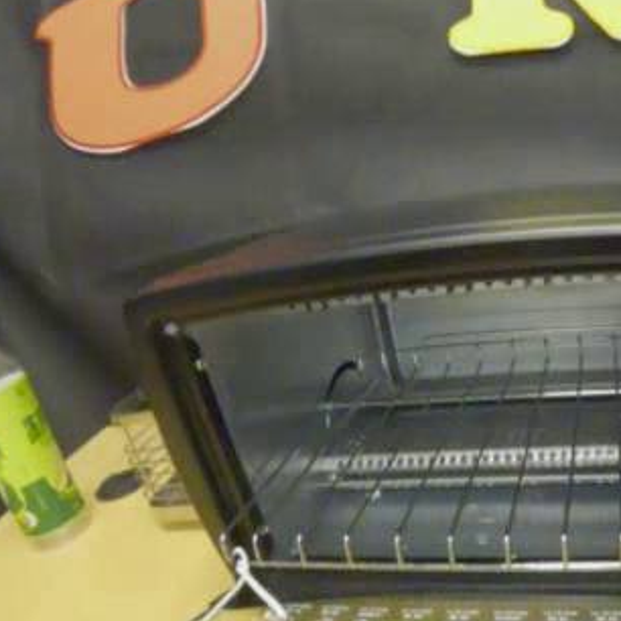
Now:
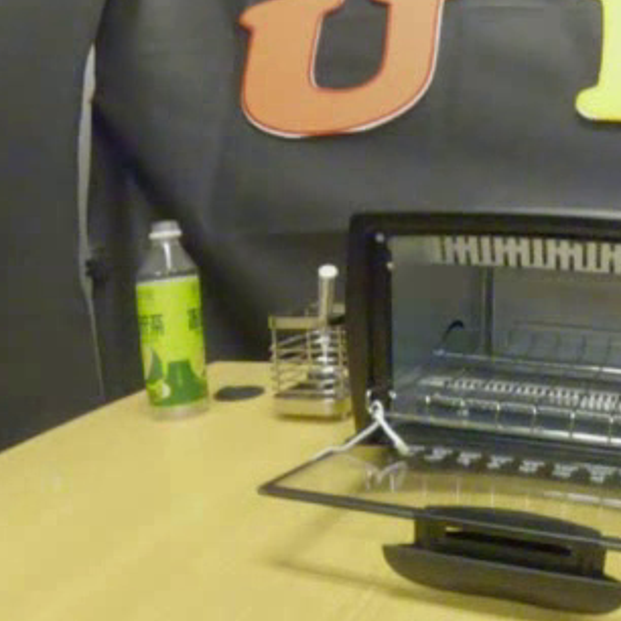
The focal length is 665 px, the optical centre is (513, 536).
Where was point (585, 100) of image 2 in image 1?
[460, 34]
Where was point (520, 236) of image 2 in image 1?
[368, 290]
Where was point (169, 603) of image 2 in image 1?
out of view
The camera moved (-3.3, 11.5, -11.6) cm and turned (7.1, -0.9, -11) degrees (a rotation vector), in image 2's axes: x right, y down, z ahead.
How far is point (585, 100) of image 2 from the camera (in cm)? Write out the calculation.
Match in image 1: (460, 34)
Lens distortion: too large to triangulate
Estimated depth ~ 60.8 cm
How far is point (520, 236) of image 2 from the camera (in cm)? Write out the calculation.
Match in image 1: (368, 290)
Lens distortion: too large to triangulate
Estimated depth ~ 33.7 cm
